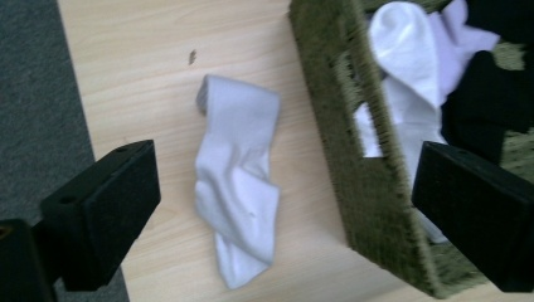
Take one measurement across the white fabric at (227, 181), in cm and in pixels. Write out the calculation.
Actual size ≈ 6.4 cm
Opposite edges: (197, 181), (270, 181)
Size in pixels = 270 - 197 = 73 px
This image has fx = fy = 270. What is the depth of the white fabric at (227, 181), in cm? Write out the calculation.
Depth = focal length × actual size / size in pixels = 270 × 6.4 / 73 = 23.7 cm
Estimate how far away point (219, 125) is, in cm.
24.2
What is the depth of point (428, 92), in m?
0.244
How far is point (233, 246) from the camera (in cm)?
24.6
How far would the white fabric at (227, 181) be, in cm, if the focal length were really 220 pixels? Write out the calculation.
Depth = focal length × actual size / size in pixels = 220 × 6.4 / 73 = 19.3 cm
